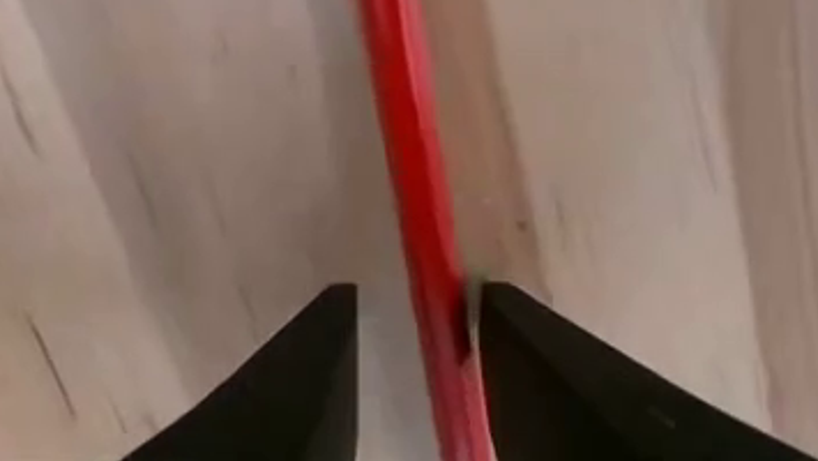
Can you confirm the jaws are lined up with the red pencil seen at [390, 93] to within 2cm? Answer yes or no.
no

